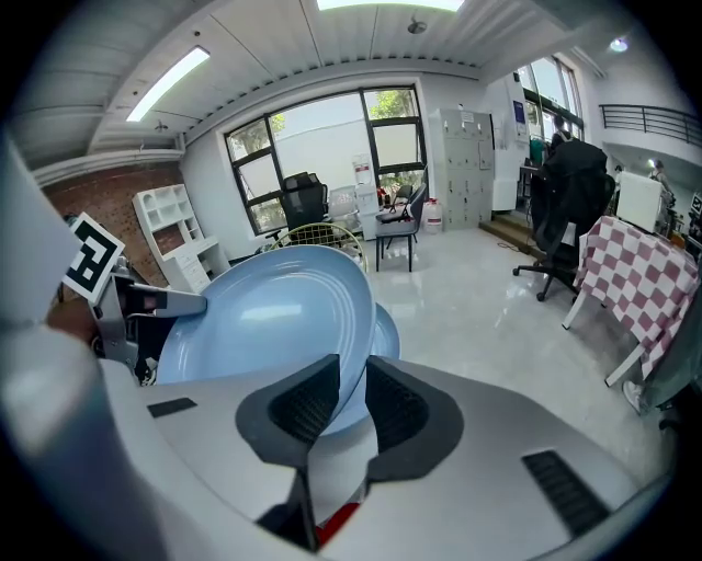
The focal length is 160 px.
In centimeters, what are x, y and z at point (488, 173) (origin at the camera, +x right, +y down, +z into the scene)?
(203.3, -151.2, 185.7)

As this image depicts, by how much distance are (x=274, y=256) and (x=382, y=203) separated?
285.6cm

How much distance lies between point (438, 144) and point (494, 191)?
1.132 metres

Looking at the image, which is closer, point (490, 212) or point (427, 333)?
point (427, 333)

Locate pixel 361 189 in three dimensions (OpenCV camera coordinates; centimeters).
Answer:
(11.5, -120.0, 219.1)

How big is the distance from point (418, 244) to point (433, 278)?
0.814 meters

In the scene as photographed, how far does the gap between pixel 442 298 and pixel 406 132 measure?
9.245 feet

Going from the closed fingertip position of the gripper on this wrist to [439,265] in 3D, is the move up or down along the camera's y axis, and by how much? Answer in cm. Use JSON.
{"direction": "up", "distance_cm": 14.0}

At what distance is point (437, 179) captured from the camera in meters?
2.242

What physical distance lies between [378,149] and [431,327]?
9.312 ft

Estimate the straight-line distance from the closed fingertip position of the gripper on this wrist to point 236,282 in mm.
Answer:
146

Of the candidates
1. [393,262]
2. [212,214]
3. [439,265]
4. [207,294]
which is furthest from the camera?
[212,214]

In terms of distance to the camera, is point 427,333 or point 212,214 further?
point 212,214

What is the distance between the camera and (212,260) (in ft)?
8.834

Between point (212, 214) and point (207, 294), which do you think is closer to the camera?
point (207, 294)

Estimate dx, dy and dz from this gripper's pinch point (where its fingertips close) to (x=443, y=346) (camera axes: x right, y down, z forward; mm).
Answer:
(537, 374, 755)

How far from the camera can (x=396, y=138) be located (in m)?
2.316

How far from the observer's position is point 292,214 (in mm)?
1705

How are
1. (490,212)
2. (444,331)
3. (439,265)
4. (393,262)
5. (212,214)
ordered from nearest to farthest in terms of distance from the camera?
(444,331) < (439,265) < (393,262) < (490,212) < (212,214)

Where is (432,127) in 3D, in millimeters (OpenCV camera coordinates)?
(1179, -2180, 1850)

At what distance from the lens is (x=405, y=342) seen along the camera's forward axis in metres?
0.951

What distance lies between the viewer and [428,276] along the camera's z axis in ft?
4.871

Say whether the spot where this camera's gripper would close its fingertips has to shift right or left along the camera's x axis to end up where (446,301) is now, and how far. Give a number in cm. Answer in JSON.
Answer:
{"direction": "right", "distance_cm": 72.1}

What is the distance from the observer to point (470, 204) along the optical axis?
2125 mm

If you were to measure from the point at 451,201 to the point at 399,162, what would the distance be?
1.135m

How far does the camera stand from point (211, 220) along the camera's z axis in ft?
8.595

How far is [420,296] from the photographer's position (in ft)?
4.202
